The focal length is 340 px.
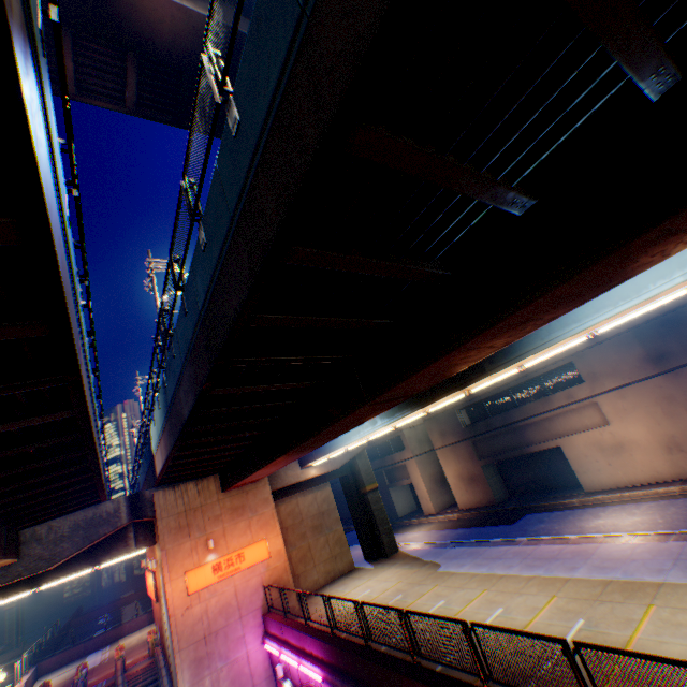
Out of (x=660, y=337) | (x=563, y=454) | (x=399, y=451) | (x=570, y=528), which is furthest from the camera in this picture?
(x=399, y=451)

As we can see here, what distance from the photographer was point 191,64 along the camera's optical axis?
13859 millimetres

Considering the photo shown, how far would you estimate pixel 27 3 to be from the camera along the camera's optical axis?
2742 mm

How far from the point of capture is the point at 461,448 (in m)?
32.2

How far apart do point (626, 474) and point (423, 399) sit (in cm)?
1776

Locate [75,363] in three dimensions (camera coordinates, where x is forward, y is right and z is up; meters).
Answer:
(5.33, -4.15, -0.31)

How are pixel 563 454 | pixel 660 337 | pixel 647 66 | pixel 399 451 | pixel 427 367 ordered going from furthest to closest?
pixel 399 451 > pixel 563 454 > pixel 660 337 > pixel 427 367 > pixel 647 66

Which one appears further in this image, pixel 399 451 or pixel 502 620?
pixel 399 451

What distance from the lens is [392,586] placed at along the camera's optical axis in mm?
18719

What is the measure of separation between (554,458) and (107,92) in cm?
3609

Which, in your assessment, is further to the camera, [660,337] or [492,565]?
[660,337]

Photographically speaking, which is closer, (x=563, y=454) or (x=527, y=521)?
(x=527, y=521)

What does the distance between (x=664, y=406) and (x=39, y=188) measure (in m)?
28.0

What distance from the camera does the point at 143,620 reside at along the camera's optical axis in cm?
3058

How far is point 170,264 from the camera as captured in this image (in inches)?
359

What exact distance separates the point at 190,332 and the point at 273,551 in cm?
1742

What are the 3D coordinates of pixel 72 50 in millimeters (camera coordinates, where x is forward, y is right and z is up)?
(13344, -10529, 11363)

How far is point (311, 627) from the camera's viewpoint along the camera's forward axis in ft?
48.0

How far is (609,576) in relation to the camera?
1223cm

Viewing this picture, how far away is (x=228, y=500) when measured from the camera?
20531mm

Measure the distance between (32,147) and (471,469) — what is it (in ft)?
114

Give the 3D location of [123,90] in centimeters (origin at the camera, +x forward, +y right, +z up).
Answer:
(1532, -979, 1127)

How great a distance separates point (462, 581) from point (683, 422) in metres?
15.7
